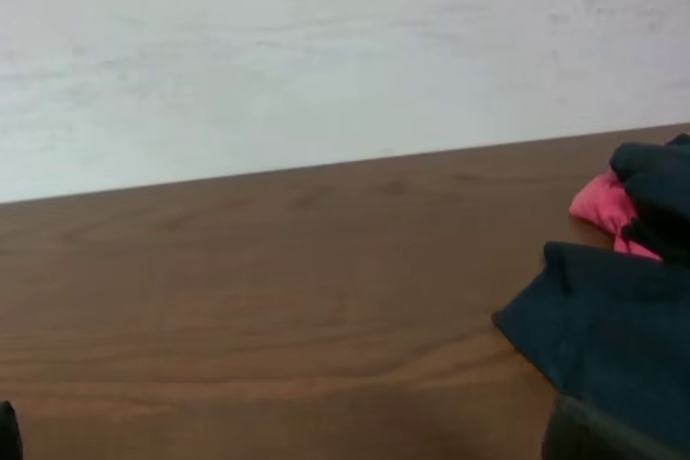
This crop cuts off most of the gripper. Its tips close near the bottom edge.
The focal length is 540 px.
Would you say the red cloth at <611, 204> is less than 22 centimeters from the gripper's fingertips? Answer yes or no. no
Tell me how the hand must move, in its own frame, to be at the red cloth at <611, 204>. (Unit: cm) right 25.9 / down 6.9 / forward 32.1
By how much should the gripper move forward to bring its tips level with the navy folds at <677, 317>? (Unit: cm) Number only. 18.3
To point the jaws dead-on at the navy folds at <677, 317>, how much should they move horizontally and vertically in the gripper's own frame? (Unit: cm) right 22.3 / down 8.7
